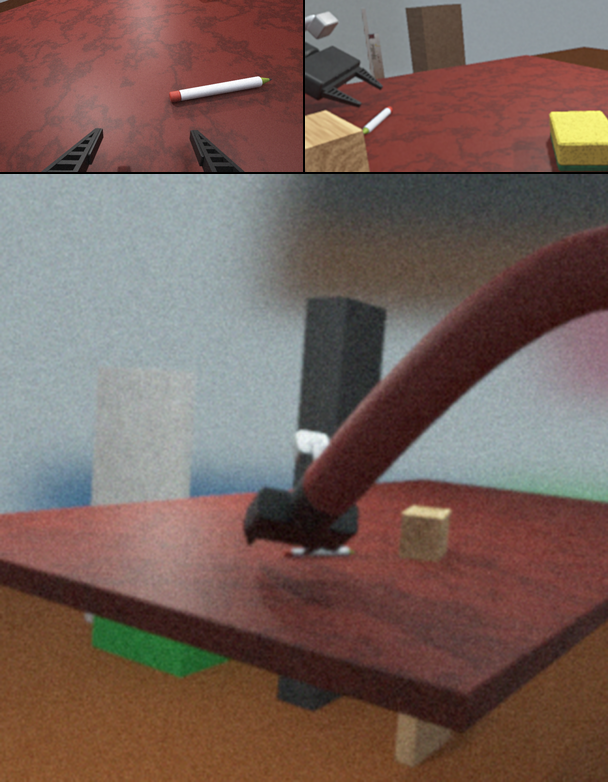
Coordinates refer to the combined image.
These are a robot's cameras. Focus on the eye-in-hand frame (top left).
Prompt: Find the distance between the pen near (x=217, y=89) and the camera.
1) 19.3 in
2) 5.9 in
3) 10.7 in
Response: 2)

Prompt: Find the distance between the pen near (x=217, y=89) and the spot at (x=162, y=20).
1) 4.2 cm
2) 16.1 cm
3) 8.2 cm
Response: 2)

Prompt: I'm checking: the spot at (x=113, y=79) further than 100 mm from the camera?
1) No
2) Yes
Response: 2)

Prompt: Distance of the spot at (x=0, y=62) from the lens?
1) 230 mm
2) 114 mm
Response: 1)

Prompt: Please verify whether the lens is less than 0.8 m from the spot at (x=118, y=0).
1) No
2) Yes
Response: 2)

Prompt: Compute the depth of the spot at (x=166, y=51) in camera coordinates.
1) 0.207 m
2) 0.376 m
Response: 1)

